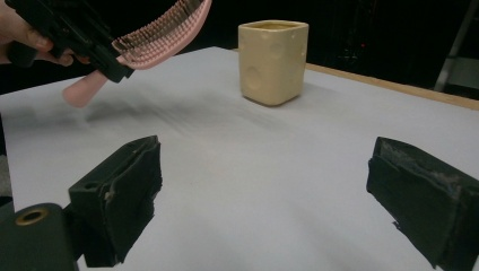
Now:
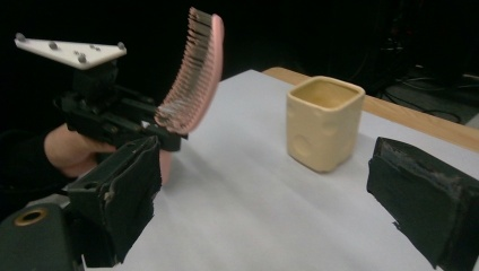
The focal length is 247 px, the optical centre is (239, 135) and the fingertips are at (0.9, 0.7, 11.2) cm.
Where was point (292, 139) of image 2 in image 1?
[244, 75]
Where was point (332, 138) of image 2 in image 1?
[280, 62]
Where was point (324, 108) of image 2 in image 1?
[270, 30]
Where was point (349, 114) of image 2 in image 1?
[294, 40]
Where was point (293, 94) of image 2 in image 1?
[243, 26]
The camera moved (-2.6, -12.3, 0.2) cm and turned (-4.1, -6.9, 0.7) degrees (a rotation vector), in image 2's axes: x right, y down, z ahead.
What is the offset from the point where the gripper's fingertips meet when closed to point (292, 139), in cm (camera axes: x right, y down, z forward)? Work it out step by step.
Match in image 1: (244, 75)
Lens distortion: small
Without the rotation = (244, 75) rotated by (4.1, 6.9, -0.7) degrees = (274, 55)
Disparity in y = 55 - 139 = -84 px
Pixels from centre = 55 - 135 = -80 px
Depth = (focal length * move down - pixels from centre * move ahead) / disparity = (247 * (-12.3) - (-80) * 0.2) / (-84) = (-3038.1 - (-16)) / (-84) = -3022.1 / (-84) = 36.0 cm
Right of the camera = (x - centre x) * depth / focal length = (292 - 239) * 36.0 / 247 = 7.7 cm
Down from the camera = (y - centre y) * depth / focal length = (139 - 135) * 36.0 / 247 = 0.6 cm
From the fingertips = (right, down, depth) - fingertips = (7.7, 0.6, 36.0) - (0.9, 0.7, 11.2) = (6.8, -0.1, 24.8) cm
Between the fingers? no
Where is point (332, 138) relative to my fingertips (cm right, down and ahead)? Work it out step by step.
Match in image 1: (280, 62)
Lens distortion: small
Without the rotation = (280, 62) rotated by (4.1, 6.9, -0.7) degrees = (312, 39)
Disparity in y = 39 - 138 = -99 px
Pixels from centre = 39 - 135 = -96 px
Depth = (focal length * move down - pixels from centre * move ahead) / disparity = (247 * (-12.3) - (-96) * 0.2) / (-99) = (-3038.1 - (-19.2)) / (-99) = -3018.9 / (-99) = 30.5 cm
Right of the camera = (x - centre x) * depth / focal length = (332 - 239) * 30.5 / 247 = 11.5 cm
Down from the camera = (y - centre y) * depth / focal length = (138 - 135) * 30.5 / 247 = 0.4 cm
From the fingertips = (right, down, depth) - fingertips = (11.5, 0.4, 30.5) - (0.9, 0.7, 11.2) = (10.6, -0.3, 19.3) cm
Between the fingers? no
